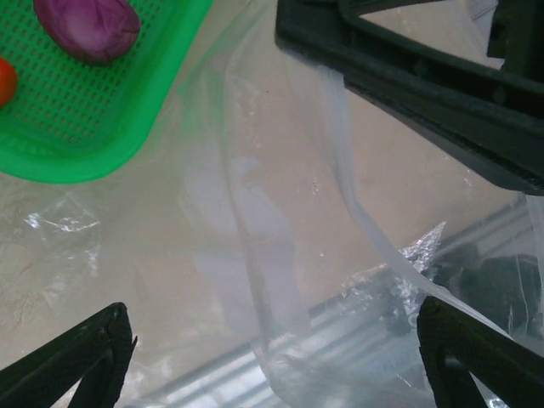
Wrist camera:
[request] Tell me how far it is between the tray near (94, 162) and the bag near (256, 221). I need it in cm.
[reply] 19cm
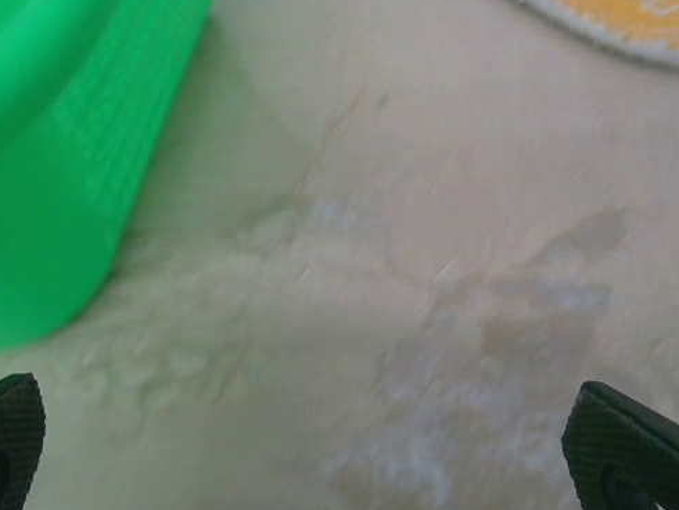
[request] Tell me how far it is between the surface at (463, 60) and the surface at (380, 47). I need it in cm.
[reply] 3cm
